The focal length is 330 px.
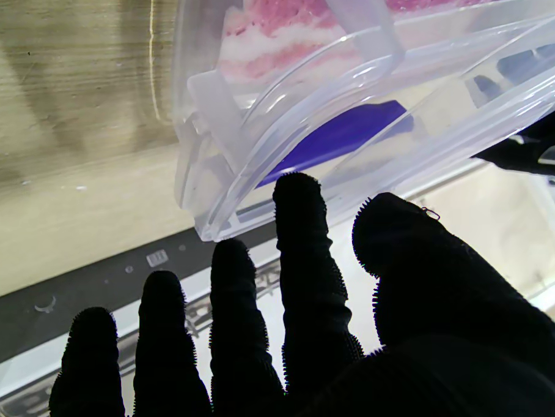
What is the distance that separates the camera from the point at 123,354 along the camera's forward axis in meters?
0.392

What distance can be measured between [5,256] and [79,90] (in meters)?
0.208

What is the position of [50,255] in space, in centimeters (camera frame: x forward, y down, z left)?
(30.4, 4.4, 21.4)

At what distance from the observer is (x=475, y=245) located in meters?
0.776

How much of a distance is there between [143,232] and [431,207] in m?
0.622

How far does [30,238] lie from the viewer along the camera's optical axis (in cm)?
24.3

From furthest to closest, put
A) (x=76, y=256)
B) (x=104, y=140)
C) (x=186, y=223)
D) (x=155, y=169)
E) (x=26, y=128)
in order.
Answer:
(x=186, y=223) → (x=76, y=256) → (x=155, y=169) → (x=104, y=140) → (x=26, y=128)

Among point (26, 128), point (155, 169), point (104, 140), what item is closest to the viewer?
point (26, 128)

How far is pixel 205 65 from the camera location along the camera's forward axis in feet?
0.470

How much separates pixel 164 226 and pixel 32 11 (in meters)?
0.330

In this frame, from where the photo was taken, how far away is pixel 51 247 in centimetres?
28.2

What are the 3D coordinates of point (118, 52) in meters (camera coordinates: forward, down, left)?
(0.118, -0.056, 0.057)

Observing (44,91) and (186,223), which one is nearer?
(44,91)

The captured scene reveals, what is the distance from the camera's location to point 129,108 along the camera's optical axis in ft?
0.497

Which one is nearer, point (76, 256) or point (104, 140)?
point (104, 140)

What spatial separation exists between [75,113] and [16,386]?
14.05 inches

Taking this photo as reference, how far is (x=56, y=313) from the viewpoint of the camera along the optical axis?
38.1 centimetres

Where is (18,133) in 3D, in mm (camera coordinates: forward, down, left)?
(133, -31, 107)

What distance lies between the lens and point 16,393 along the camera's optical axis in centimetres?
33.3

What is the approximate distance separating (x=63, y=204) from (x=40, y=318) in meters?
0.244

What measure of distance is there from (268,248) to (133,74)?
1.399 ft

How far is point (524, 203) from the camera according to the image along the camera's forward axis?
2.869ft
